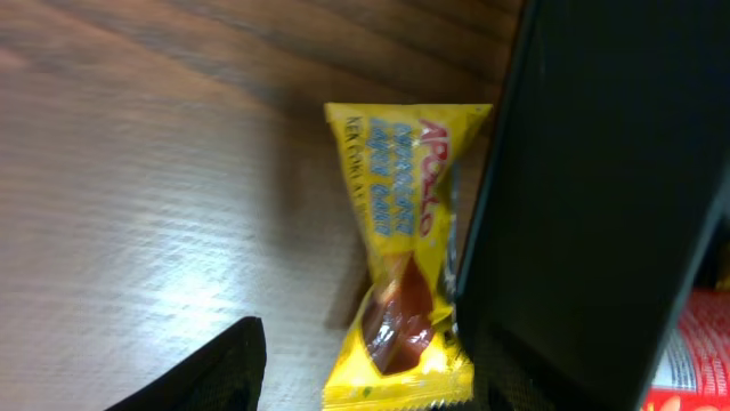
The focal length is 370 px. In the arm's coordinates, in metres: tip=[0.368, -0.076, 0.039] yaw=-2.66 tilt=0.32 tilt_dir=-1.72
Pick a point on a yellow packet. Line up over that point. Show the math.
Yellow packet: at (404, 369)
Spot straight below the gripper: (340, 268)
Gap right in the picture ≈ 0.018 m
Gap up in the picture ≈ -0.028 m
Picture right, in the arm's axes = (cos(yaw), sin(yaw)) = (cos(-2.66), sin(-2.66)) = (-0.886, -0.463)
Picture up, in the arm's axes = (-sin(yaw), cos(yaw)) = (0.463, -0.886)
Move = gap right × picture right + gap up × picture up = 0.018 × (-0.886, -0.463) + (-0.028) × (0.463, -0.886) = (-0.029, 0.016) m
Target = tip + move = (0.368, -0.076) + (-0.029, 0.016) = (0.339, -0.060) m
Distance to move = √((-0.029)² + 0.016²) = 0.033 m
Lined up before moving (within 0.02 m)? 0.033 ≥ 0.02, so no
